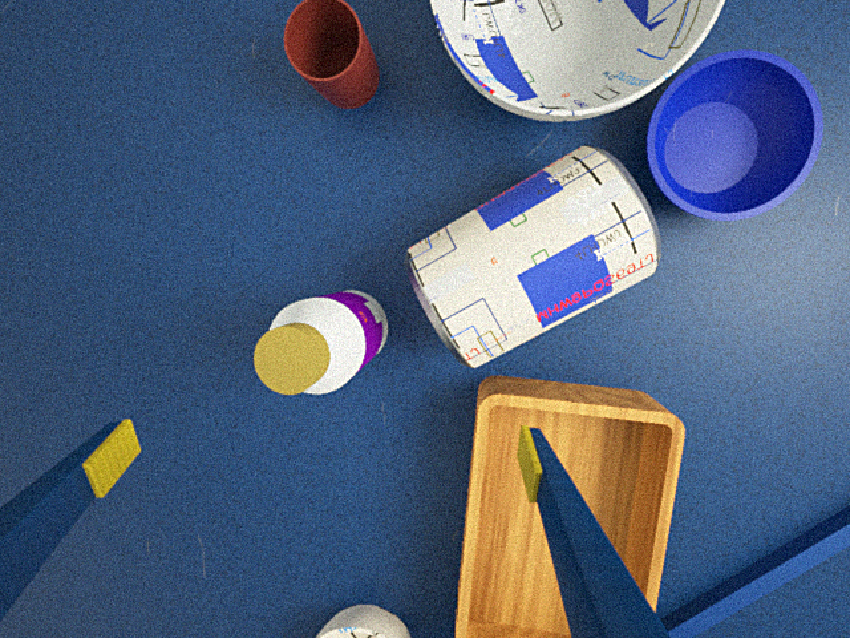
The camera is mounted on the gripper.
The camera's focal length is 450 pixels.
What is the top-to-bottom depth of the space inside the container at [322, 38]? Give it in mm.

roughly 46 millimetres

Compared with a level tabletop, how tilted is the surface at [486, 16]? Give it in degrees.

roughly 44°

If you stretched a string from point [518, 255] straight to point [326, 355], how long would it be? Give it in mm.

roughly 97 millimetres

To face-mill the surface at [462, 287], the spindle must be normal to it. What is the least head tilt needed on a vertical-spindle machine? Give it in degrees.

roughly 8°

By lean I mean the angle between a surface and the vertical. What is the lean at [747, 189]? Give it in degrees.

roughly 40°

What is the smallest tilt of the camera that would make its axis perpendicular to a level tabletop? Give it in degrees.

roughly 10°

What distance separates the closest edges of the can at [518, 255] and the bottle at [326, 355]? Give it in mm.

roughly 34 millimetres

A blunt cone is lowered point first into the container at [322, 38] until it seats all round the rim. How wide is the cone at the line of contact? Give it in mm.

roughly 38 millimetres

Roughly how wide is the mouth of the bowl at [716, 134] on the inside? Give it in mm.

roughly 76 millimetres

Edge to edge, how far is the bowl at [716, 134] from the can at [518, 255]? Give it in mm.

roughly 24 millimetres

